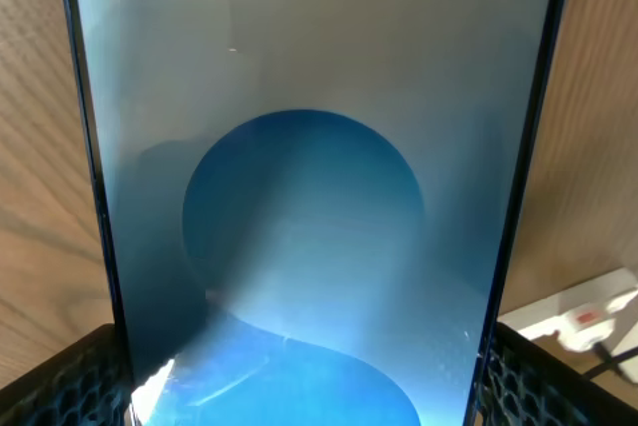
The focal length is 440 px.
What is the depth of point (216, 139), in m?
0.07
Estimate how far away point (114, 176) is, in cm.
7.7
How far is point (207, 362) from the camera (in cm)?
9.0
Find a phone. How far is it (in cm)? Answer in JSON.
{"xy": [312, 88], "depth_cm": 7.0}
